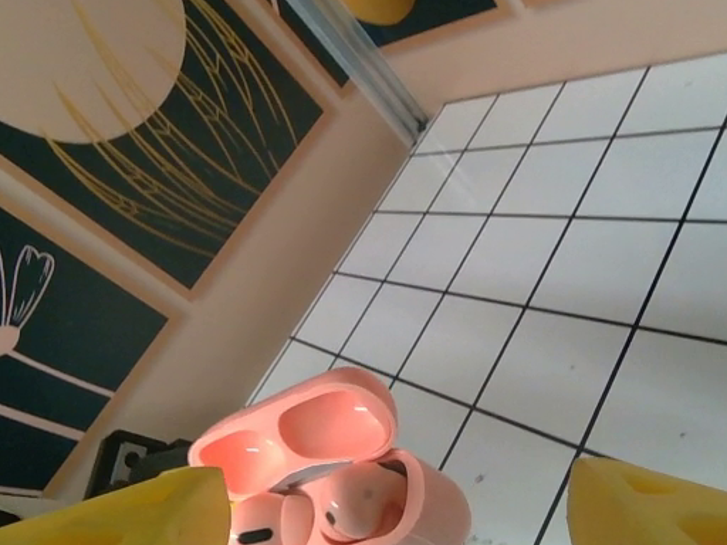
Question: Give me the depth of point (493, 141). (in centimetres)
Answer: 67.4 cm.

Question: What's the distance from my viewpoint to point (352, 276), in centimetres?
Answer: 69.5 cm.

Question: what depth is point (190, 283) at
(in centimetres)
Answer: 70.4 cm.

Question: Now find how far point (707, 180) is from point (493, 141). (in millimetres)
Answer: 276 mm.

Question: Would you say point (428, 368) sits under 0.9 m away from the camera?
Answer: Yes.

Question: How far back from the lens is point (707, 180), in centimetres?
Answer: 44.0 cm.

